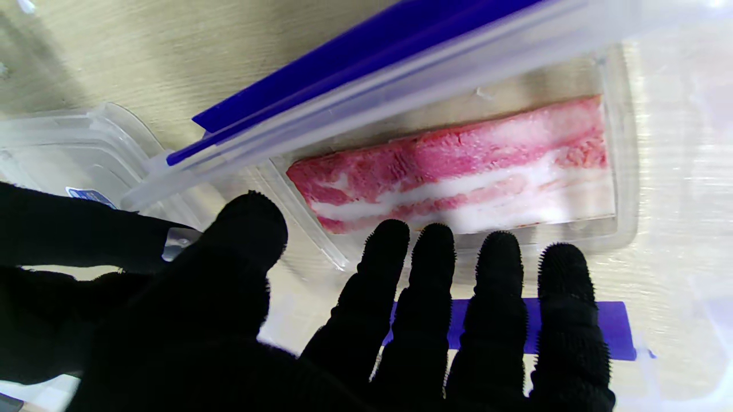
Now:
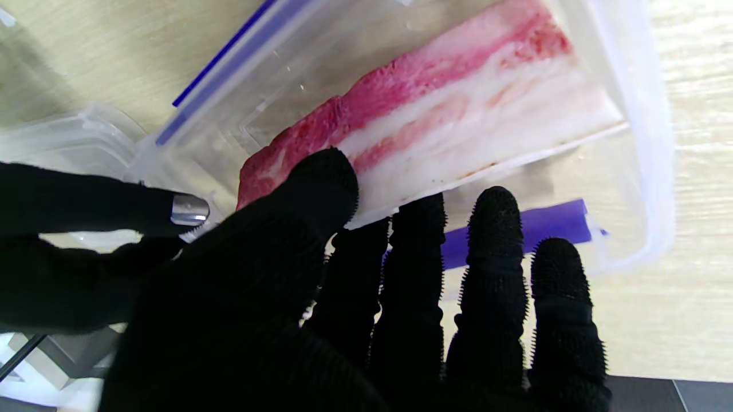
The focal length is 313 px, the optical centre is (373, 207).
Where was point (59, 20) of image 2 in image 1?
[79, 13]
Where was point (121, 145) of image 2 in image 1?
[129, 152]
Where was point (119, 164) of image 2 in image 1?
[125, 172]
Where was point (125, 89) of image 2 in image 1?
[140, 94]
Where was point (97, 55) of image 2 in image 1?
[115, 55]
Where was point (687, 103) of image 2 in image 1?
out of view
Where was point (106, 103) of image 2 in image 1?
[118, 105]
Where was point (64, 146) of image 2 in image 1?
[68, 143]
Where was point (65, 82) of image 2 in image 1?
[77, 78]
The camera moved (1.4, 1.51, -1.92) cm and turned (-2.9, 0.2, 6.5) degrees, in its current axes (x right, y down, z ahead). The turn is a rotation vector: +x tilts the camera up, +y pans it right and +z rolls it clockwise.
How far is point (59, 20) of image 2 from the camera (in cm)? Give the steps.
Same point in image 1: (79, 13)
Lens distortion: too large to triangulate
Depth by eye: about 16.3 cm
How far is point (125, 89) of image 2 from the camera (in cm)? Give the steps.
Same point in image 1: (140, 94)
Lens distortion: small
Corrected for the turn = (140, 94) rotated by (2.9, -0.2, -6.5) degrees = (122, 103)
Disparity in y = 103 - 89 = 14 px
Pixels from centre = 103 - 207 = -104 px
Depth = (focal length * move down - pixels from centre * move ahead) / disparity = (313 * 1.51 - (-104) * (-1.92)) / 14 = (472.63 - 199.68) / 14 = 272.95 / 14 = 19.5 cm
